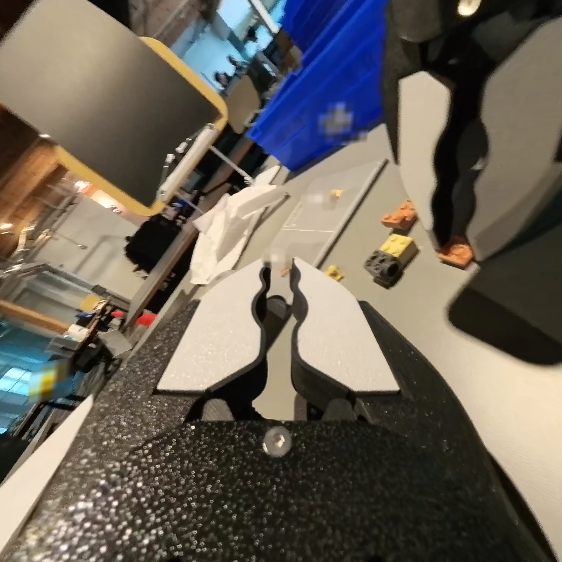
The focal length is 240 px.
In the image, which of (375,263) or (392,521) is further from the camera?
(375,263)

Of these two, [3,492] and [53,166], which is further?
[53,166]

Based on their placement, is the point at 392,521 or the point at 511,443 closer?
the point at 392,521

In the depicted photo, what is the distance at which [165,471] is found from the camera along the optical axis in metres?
0.045

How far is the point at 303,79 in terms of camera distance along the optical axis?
301mm

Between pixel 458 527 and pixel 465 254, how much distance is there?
13.3 centimetres

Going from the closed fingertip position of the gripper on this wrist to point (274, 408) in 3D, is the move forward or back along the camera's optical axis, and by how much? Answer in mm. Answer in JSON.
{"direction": "forward", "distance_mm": 34}

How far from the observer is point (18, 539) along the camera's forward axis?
0.181 meters

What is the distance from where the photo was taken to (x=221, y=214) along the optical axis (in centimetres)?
45.0

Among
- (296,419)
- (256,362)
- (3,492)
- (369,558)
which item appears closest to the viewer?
(369,558)

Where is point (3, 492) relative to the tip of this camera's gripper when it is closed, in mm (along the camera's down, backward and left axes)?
(232, -104, 290)

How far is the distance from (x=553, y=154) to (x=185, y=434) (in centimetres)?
14.1

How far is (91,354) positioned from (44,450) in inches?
182.55

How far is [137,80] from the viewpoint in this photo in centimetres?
51.5

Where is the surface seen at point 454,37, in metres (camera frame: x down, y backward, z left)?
(-0.099, -0.096, -0.071)

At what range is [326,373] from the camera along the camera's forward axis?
0.067 meters

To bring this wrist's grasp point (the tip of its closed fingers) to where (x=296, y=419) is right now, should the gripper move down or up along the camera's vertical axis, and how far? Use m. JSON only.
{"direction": "down", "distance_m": 0.104}

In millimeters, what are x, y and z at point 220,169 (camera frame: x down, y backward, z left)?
(-1003, -2113, 539)

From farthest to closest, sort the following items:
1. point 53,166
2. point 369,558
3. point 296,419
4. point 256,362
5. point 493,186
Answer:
1. point 53,166
2. point 296,419
3. point 493,186
4. point 256,362
5. point 369,558

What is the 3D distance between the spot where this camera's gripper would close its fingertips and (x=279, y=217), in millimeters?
254

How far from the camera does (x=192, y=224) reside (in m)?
1.873

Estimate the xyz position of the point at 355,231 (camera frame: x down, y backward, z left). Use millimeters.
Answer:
(-46, -221, -70)

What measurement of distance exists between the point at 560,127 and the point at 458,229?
0.076 metres

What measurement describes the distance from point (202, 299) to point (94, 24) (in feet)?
2.550

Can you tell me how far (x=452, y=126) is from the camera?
0.110 m

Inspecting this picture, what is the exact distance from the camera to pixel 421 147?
12.1 cm

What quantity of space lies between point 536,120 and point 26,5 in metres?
5.216
